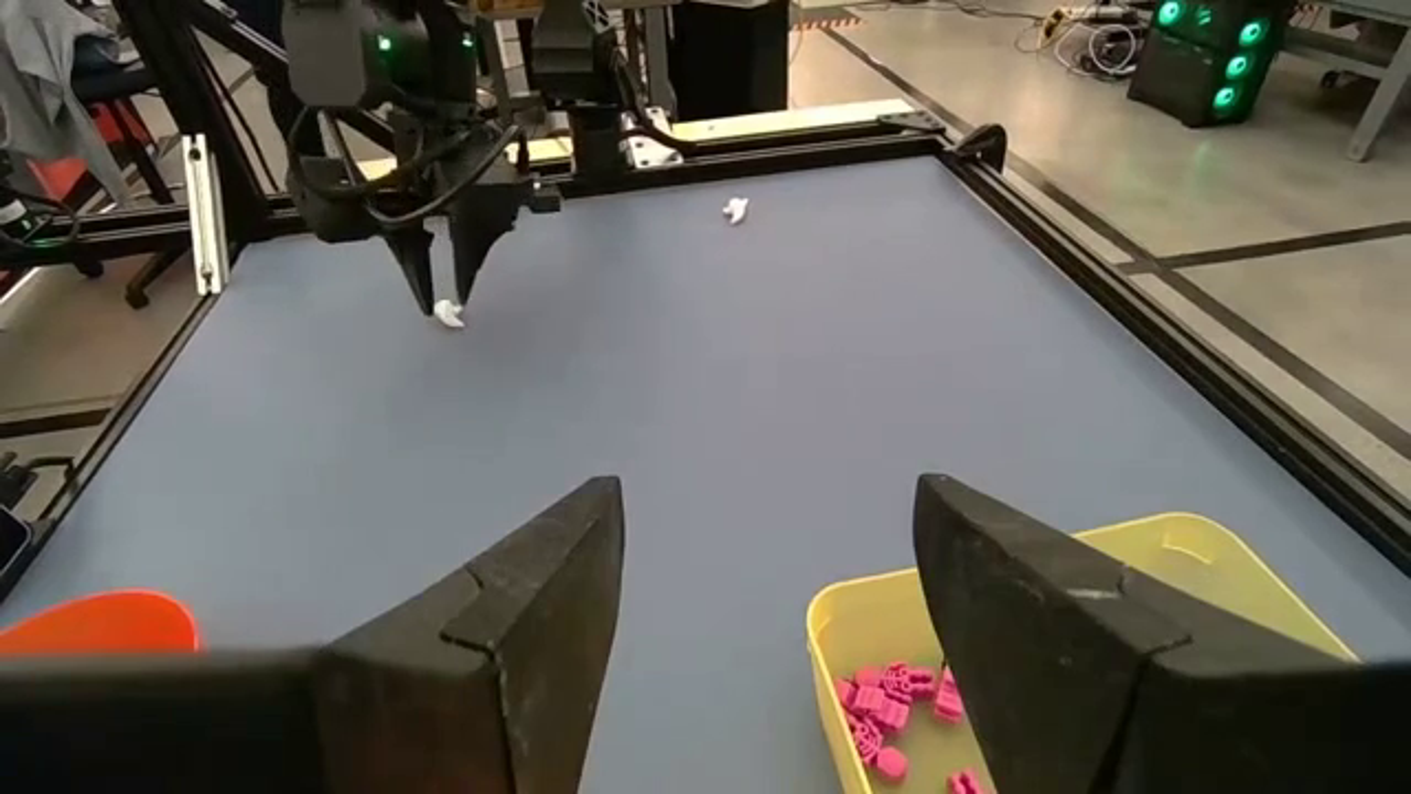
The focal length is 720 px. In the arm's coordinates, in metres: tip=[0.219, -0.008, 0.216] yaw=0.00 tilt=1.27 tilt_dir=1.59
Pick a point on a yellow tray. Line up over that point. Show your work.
Yellow tray: at (869, 620)
Going straight down, the gripper lands: below the picture
Error right in the picture ≈ 0.047 m
Error up in the picture ≈ 0.106 m
Picture right, in the arm's axes = (cos(yaw), sin(yaw)) = (cos(0.00), sin(0.00)) = (1.000, 0.000)
Picture up, in the arm's axes = (-sin(yaw), cos(yaw)) = (0.000, 1.000)
Move = error right × picture right + error up × picture up = 0.047 × (1.000, 0.000) + 0.106 × (0.000, 1.000) = (0.047, 0.106) m
New position = tip + move = (0.219, -0.008) + (0.047, 0.106) = (0.266, 0.098) m
Length of the move = √(0.047² + 0.106²) = 0.116 m
Lined up already (within 0.02 m)? 0.116 ≥ 0.02, so no
